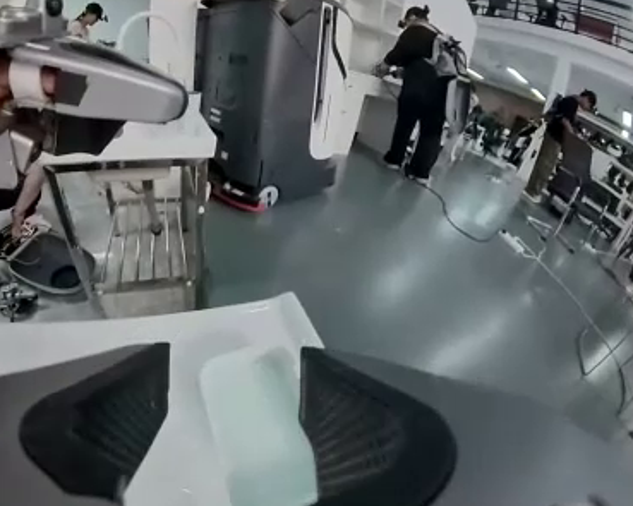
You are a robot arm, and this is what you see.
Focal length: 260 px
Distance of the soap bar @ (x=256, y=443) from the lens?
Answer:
17.0 centimeters
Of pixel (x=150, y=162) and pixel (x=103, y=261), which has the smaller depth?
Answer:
Pixel (x=150, y=162)
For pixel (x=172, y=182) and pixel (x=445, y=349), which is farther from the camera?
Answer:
Pixel (x=172, y=182)
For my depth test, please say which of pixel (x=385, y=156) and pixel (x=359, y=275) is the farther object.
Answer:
Pixel (x=385, y=156)
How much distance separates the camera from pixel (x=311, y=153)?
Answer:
129.4 centimeters
